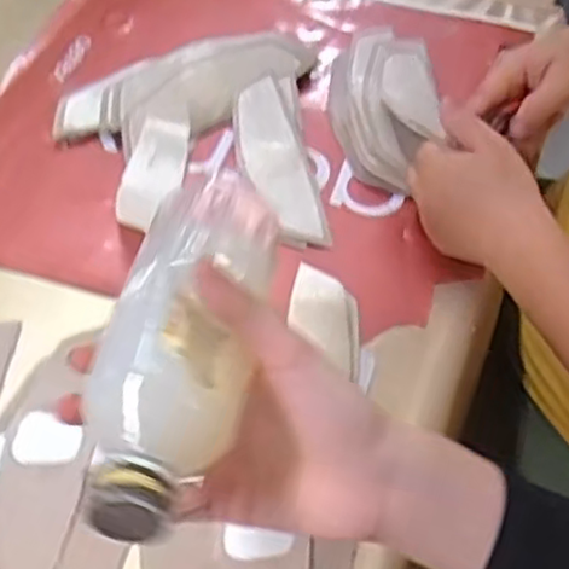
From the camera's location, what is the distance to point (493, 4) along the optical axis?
787 mm

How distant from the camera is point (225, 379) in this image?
32.5 centimetres

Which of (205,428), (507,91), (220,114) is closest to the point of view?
(205,428)

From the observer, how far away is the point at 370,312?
0.589m

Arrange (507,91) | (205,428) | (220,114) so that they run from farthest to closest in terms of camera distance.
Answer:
(220,114) > (507,91) > (205,428)

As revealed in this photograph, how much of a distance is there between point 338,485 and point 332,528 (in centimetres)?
2.2

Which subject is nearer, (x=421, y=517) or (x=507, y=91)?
(x=421, y=517)

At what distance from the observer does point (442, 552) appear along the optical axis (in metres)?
0.367

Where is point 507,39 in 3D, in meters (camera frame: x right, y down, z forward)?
(0.195, -0.214, 0.757)

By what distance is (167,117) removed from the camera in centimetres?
65.1

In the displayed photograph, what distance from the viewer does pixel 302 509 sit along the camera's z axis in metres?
0.361

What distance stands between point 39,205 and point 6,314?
0.101 m

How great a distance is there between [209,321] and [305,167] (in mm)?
333

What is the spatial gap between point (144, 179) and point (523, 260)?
0.894 ft

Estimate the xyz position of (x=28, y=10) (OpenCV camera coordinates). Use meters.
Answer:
(-0.226, -0.241, 0.756)

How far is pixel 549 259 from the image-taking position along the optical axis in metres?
0.512

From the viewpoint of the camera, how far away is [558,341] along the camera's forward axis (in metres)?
0.523

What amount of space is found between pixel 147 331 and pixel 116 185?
13.37 inches

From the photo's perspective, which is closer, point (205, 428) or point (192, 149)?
point (205, 428)

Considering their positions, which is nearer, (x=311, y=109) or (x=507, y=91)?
(x=507, y=91)

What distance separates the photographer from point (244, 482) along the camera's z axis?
0.379 m

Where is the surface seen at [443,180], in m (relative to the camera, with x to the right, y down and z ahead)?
(0.100, -0.065, 0.539)

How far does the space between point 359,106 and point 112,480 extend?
461mm
